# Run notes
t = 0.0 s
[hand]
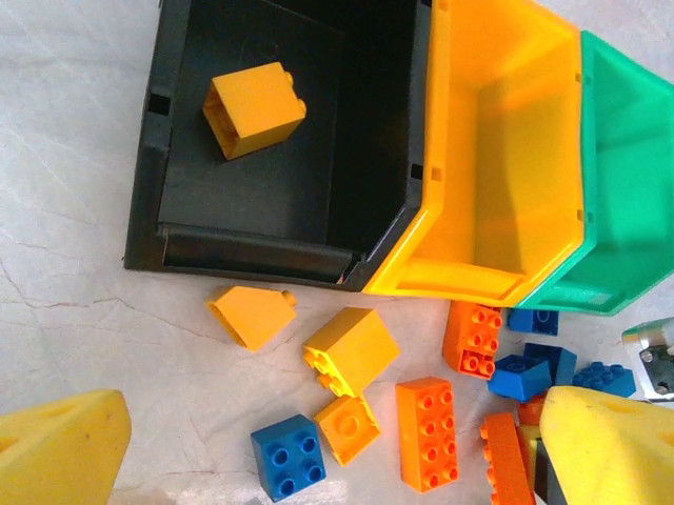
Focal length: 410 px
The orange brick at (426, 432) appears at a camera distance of 26 cm.
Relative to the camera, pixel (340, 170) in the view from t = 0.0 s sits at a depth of 25 cm.
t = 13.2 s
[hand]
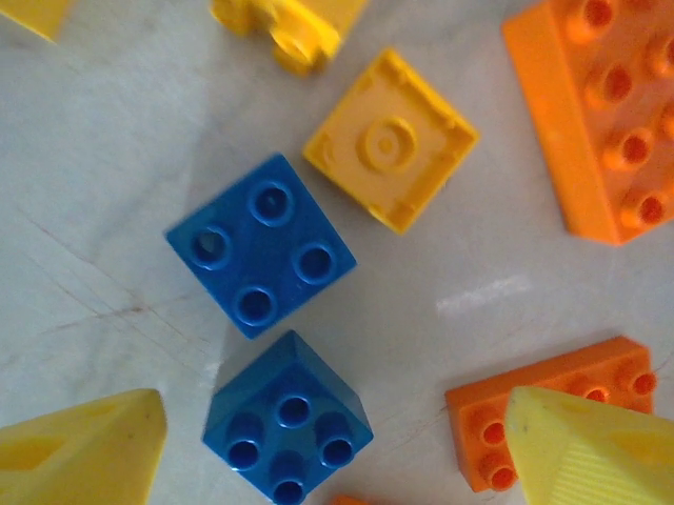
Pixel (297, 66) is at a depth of 10 cm.
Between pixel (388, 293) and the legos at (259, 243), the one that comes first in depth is the legos at (259, 243).
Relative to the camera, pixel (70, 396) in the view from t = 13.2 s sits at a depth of 11 cm.
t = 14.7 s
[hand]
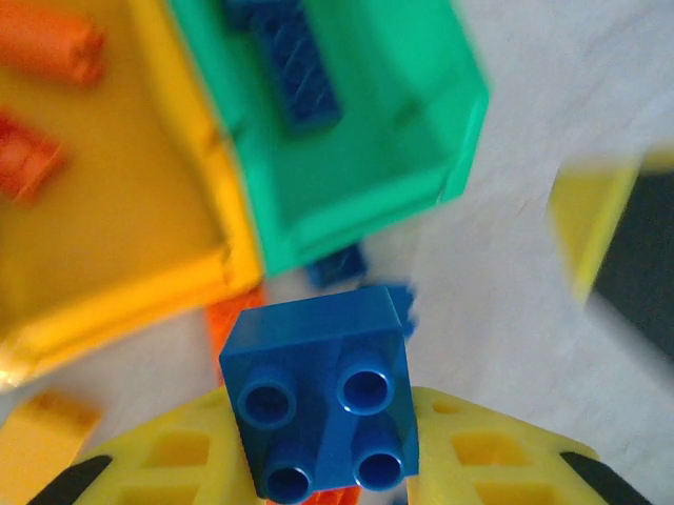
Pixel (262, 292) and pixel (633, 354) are 27 cm apart.
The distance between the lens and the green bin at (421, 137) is 23 cm.
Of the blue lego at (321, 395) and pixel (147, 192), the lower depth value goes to the blue lego at (321, 395).
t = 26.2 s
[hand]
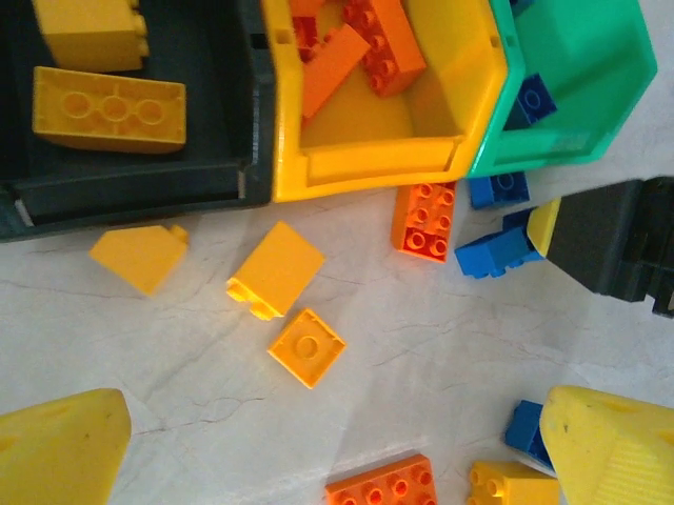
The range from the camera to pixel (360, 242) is 26 cm.
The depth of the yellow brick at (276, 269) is 20 cm.
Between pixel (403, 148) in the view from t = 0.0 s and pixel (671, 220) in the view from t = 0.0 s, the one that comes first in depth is pixel (403, 148) in the view from t = 0.0 s.
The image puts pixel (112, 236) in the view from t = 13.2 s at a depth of 11 cm.
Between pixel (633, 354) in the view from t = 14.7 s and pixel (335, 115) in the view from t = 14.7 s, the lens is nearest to pixel (335, 115) in the view from t = 14.7 s.
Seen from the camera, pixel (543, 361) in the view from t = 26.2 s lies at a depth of 29 cm.
